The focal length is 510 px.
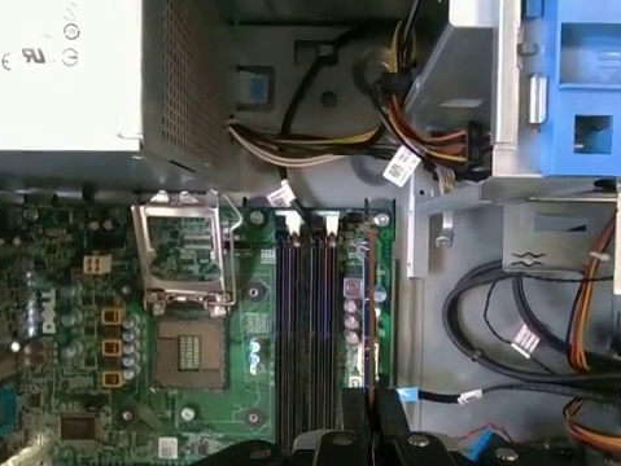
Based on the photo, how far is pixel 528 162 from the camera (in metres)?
0.150

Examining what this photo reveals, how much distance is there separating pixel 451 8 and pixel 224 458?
13.8 centimetres

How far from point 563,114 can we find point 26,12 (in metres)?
0.160

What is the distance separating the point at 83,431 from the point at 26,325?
2.82 inches

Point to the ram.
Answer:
[370, 297]

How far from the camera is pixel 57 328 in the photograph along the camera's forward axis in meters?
0.306

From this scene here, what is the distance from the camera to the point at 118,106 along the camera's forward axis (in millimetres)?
159

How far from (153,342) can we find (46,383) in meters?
0.071

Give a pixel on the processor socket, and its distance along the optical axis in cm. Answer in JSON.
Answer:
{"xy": [191, 337], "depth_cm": 30.1}

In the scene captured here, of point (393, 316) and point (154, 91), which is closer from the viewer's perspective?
point (154, 91)

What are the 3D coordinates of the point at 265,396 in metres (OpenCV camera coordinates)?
(-0.027, 0.098, 0.300)

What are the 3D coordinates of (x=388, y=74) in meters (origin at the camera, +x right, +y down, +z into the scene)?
(0.036, -0.072, 0.236)

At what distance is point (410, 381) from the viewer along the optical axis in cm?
30.9

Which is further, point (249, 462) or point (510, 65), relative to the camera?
point (510, 65)

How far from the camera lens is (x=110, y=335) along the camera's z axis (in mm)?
302

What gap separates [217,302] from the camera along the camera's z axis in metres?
0.297

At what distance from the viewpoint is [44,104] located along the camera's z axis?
0.160 meters

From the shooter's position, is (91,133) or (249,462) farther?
(91,133)

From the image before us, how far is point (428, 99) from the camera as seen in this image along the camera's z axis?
0.767 feet
